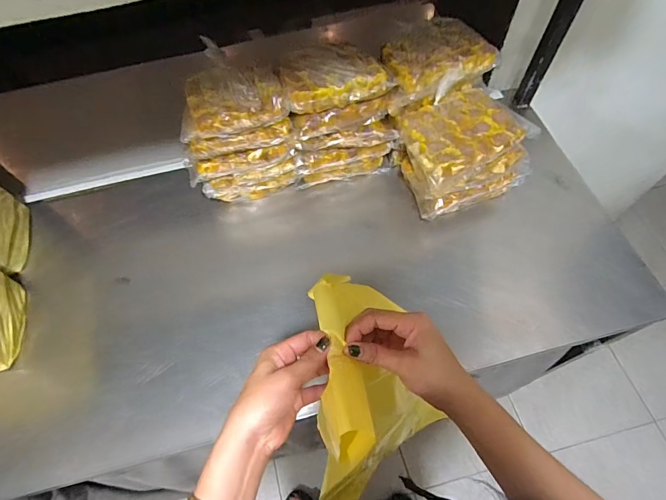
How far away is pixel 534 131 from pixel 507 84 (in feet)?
0.907

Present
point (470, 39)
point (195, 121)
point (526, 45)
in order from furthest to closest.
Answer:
point (526, 45), point (470, 39), point (195, 121)

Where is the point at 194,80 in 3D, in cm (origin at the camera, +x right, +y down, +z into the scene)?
(-20.4, -24.5, 57.8)

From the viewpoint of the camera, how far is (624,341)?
4.381 ft

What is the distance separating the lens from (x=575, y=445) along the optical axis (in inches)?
52.03

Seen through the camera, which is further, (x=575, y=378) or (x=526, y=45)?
(x=575, y=378)

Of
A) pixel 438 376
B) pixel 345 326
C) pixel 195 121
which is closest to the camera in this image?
pixel 438 376

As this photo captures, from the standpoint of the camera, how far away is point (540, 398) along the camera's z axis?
1384 mm

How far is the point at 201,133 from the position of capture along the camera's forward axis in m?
0.550

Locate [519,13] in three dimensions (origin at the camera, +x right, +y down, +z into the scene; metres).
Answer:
(0.316, -0.401, 0.698)

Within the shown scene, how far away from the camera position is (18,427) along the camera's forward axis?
48.5cm

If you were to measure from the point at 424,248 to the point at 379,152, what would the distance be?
18.0 centimetres

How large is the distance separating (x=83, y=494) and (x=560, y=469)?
0.736 m

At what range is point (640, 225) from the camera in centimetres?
154.6

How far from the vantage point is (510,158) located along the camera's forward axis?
59.1cm

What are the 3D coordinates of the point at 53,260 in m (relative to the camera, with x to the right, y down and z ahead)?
(-0.464, 0.019, 0.628)

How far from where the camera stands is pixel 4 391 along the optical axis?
0.510 meters

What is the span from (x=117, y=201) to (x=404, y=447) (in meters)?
1.059

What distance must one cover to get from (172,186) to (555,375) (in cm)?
137.1

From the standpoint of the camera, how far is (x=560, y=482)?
1.009 ft

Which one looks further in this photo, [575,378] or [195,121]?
[575,378]

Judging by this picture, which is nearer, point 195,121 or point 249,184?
point 195,121

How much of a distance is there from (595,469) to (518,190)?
47.15 inches
